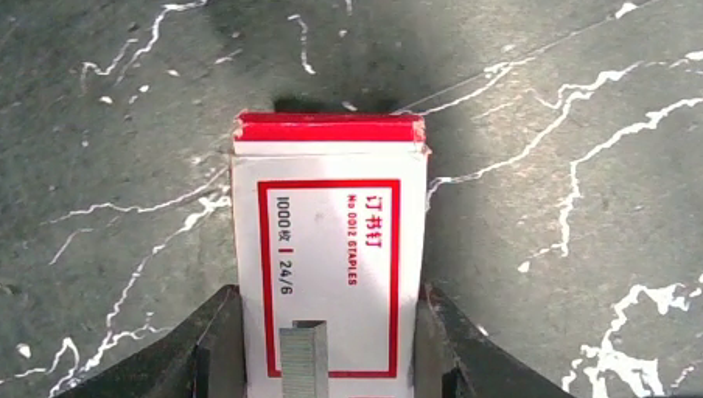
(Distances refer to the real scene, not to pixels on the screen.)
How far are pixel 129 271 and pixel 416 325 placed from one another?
0.070m

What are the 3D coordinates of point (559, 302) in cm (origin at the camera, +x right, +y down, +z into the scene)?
(4.7, 2.4, 15.3)

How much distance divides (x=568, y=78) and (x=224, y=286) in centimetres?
8.7

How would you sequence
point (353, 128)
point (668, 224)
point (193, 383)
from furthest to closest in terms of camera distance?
point (668, 224) → point (353, 128) → point (193, 383)

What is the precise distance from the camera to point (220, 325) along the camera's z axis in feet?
0.385

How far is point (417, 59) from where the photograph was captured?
0.480ft

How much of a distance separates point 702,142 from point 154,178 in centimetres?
12.2

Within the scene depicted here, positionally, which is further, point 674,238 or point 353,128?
point 674,238

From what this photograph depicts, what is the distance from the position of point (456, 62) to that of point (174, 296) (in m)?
0.084

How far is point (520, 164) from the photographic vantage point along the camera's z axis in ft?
0.486

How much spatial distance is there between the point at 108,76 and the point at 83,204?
30 millimetres

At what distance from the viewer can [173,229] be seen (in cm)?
15.7

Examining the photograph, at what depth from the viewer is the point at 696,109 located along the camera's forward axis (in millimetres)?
143

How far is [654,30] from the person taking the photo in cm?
14.1

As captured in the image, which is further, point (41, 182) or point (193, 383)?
point (41, 182)

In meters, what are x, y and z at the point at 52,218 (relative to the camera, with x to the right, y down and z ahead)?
(-0.070, 0.005, 0.160)

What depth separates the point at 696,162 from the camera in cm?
14.5

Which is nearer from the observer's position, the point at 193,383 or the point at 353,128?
the point at 193,383

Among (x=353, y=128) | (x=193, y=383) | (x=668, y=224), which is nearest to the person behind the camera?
(x=193, y=383)

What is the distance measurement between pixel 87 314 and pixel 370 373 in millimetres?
73

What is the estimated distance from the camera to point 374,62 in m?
0.147

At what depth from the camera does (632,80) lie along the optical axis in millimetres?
143

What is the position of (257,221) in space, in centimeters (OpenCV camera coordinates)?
(-1.8, 0.4, 12.9)
